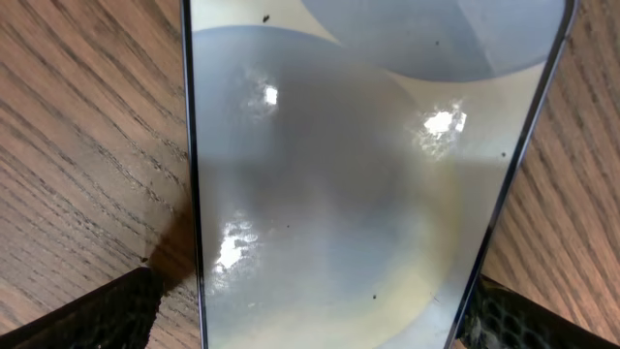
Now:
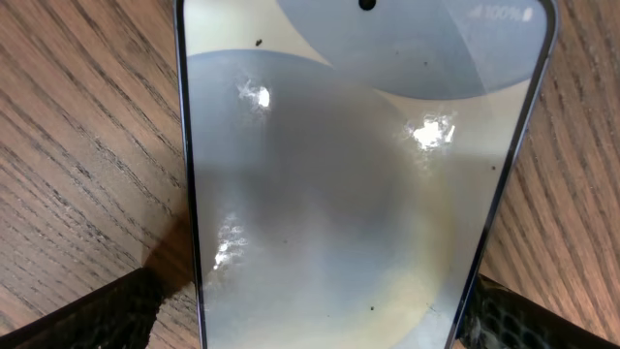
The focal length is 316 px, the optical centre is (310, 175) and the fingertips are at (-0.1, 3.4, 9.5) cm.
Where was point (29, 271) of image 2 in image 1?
[24, 262]
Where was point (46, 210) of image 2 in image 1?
[34, 199]
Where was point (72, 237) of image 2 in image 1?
[61, 226]
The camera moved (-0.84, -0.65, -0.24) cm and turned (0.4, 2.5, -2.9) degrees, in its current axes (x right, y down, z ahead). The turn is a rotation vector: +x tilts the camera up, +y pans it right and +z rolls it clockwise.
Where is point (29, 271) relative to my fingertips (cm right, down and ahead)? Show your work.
In image 1: (24, 262)
Lens distortion: small
With the camera's turn undone = (24, 262) rotated by (-0.4, -2.5, 2.9) degrees = (-7, 253)
Parallax in x = -7 - 29 = -36 px
Pixels from centre = -7 - 310 = -317 px
Depth = (focal length * move right - pixels from centre * move ahead) / parallax = (316 * (-0.84) - (-317) * (-0.24)) / (-36) = (-265.44 - 76.08) / (-36) = -341.52 / (-36) = 9.5 cm
Right of the camera ~ -8.6 cm
Down from the camera ~ 2.9 cm
Offset = (right, down, depth) - fingertips = (-8.6, 2.9, 9.5) - (-0.1, 3.4, 9.5) = (-8.5, -0.5, 0.0) cm
If I closed now, would that point be between the fingertips? no
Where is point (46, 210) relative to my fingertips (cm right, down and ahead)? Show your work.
In image 1: (34, 199)
Lens distortion: small
With the camera's turn undone = (34, 199) rotated by (-0.4, -2.5, 2.9) degrees = (8, 187)
Parallax in x = 8 - 46 = -38 px
Pixels from centre = 8 - 310 = -302 px
Depth = (focal length * move right - pixels from centre * move ahead) / parallax = (316 * (-0.84) - (-302) * (-0.24)) / (-38) = (-265.44 - 72.48) / (-38) = -337.92 / (-38) = 8.9 cm
Right of the camera ~ -7.6 cm
Down from the camera ~ 1.0 cm
Offset = (right, down, depth) - fingertips = (-7.6, 1.0, 8.9) - (-0.1, 3.4, 9.5) = (-7.5, -2.4, -0.6) cm
If I closed now, would that point be between the fingertips? no
